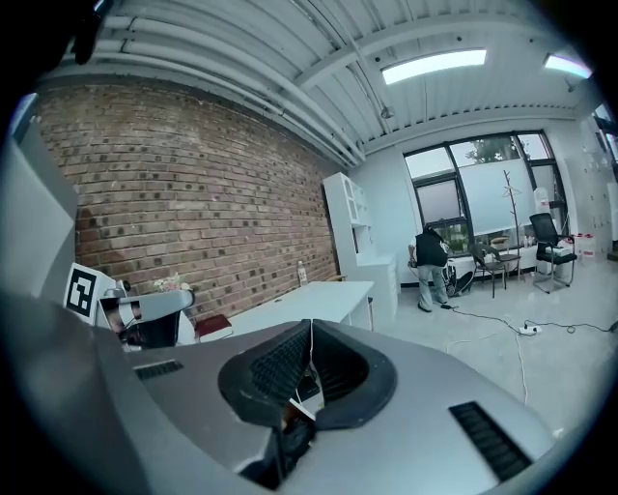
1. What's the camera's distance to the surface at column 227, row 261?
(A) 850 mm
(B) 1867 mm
A
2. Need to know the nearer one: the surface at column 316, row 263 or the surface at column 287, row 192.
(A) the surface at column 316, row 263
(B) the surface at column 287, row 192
B
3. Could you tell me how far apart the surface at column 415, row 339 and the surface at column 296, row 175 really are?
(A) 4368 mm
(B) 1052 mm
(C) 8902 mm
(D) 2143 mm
D
